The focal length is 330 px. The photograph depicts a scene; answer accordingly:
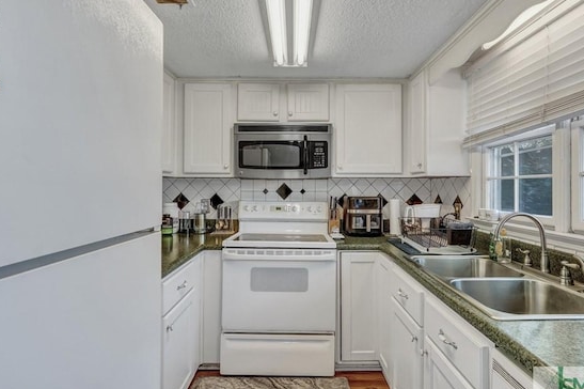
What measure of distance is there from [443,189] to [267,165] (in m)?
1.50

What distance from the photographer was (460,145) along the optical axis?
237 cm

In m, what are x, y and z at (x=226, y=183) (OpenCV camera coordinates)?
(-0.58, -0.10, 3.00)

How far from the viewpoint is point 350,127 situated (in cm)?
268

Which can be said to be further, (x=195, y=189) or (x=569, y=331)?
(x=195, y=189)

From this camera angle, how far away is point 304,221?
2.84 m

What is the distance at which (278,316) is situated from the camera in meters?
2.24

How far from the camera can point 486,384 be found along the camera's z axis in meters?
0.98

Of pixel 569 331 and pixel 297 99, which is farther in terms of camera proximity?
pixel 297 99

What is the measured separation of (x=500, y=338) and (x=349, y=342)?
1.55m

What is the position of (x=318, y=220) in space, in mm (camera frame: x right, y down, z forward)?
(231, 221, 2831)

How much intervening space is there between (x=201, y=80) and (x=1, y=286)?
98.4 inches

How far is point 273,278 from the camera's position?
7.39ft

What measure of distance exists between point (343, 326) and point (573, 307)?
4.57 feet

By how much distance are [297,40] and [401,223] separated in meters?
1.40

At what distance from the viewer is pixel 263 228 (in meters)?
2.86

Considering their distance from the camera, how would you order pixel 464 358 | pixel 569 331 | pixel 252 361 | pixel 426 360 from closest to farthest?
pixel 569 331, pixel 464 358, pixel 426 360, pixel 252 361

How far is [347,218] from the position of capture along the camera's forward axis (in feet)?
8.74

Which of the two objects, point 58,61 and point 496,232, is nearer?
point 58,61

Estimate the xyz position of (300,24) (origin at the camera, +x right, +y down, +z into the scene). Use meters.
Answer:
(0.04, -0.87, 1.66)

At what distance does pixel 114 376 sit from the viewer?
75 centimetres

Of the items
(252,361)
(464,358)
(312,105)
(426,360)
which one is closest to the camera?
(464,358)

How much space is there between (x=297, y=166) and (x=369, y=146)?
62 cm
